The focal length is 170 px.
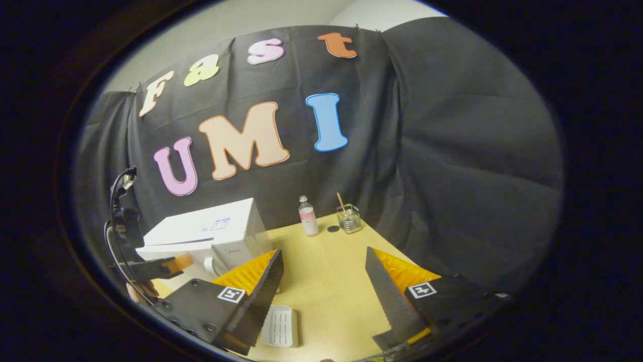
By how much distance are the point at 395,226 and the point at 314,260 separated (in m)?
0.619

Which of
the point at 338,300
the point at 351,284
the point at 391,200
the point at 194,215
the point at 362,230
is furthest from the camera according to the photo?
the point at 391,200

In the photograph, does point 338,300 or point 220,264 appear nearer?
point 220,264

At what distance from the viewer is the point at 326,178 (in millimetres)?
782

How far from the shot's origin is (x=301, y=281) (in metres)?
0.411

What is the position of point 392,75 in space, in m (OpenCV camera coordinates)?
(0.412, -0.703, 0.689)

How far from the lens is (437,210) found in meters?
0.663

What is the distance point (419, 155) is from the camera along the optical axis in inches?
27.68

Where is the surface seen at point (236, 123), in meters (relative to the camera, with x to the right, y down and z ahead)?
(-0.373, -0.290, 0.605)

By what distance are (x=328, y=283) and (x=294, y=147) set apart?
24.16 inches

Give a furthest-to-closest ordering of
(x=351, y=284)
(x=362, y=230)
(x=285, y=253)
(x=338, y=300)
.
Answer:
(x=362, y=230), (x=285, y=253), (x=351, y=284), (x=338, y=300)

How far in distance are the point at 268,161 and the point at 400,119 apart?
0.723 metres

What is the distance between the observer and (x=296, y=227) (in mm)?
772

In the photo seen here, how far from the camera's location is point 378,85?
2.238ft

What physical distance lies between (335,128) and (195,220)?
2.335 ft

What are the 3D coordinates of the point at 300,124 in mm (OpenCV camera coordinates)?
(-94, -285, 678)

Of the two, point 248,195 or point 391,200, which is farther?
point 391,200

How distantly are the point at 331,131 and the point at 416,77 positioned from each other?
59.5 centimetres

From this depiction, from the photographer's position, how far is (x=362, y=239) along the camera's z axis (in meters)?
0.583

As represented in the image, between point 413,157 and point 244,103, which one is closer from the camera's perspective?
point 244,103

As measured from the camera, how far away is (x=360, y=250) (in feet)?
1.704

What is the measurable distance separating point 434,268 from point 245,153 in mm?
1307

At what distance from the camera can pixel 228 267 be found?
284 millimetres
